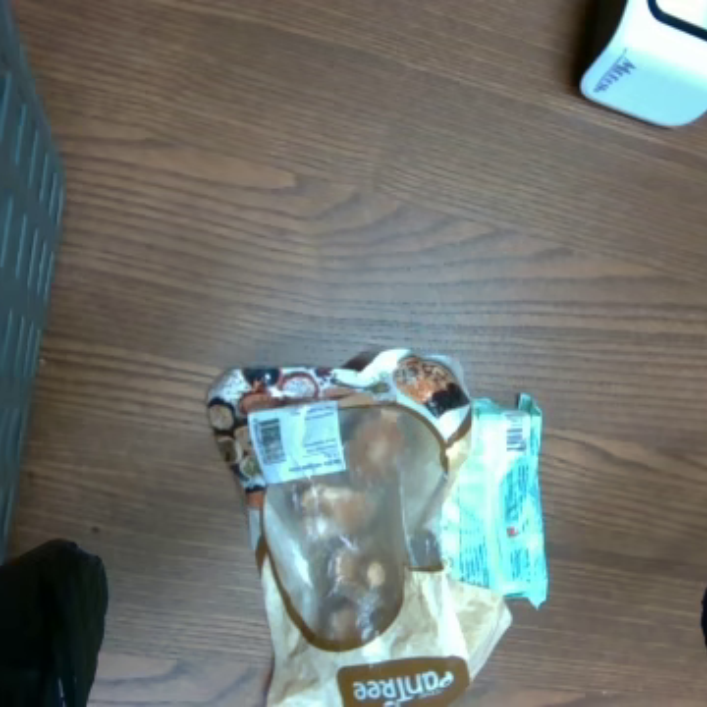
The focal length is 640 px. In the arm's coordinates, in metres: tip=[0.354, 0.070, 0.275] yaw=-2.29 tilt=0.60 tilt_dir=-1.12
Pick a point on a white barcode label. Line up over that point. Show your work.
White barcode label: pixel (293, 433)
Where the gripper would land: (273, 460)
Offset right in the image ~ 0.009 m
Offset up in the image ~ 0.015 m
Image right, in the arm's axes = (cos(yaw), sin(yaw)) = (cos(-2.29), sin(-2.29)) = (-0.659, -0.752)
Image up, in the arm's axes = (-sin(yaw), cos(yaw)) = (0.752, -0.659)
Move = offset right * image right + offset up * image up = 0.009 * (-0.659, -0.752) + 0.015 * (0.752, -0.659) = (0.005, -0.017) m
New position = tip + move = (0.354, 0.070) + (0.005, -0.017) = (0.359, 0.053) m
Length of the move = sqrt(0.005**2 + (-0.017)**2) = 0.018 m
Lined up before moving (within 0.02 m)? 0.018 < 0.02, so yes
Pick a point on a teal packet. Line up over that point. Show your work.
Teal packet: pixel (489, 519)
Where the gripper would land: (273, 460)
Offset right in the image ~ 0.126 m
Offset up in the image ~ -0.035 m
Image right, in the arm's axes = (cos(yaw), sin(yaw)) = (cos(-2.29), sin(-2.29)) = (-0.659, -0.752)
Image up, in the arm's axes = (-sin(yaw), cos(yaw)) = (0.752, -0.659)
Move = offset right * image right + offset up * image up = 0.126 * (-0.659, -0.752) + (-0.035) * (0.752, -0.659) = (-0.109, -0.072) m
New position = tip + move = (0.354, 0.070) + (-0.109, -0.072) = (0.245, -0.002) m
Length of the move = sqrt((-0.109)**2 + (-0.072)**2) = 0.131 m
Lined up before moving (within 0.02 m)? 0.131 >= 0.02, so no
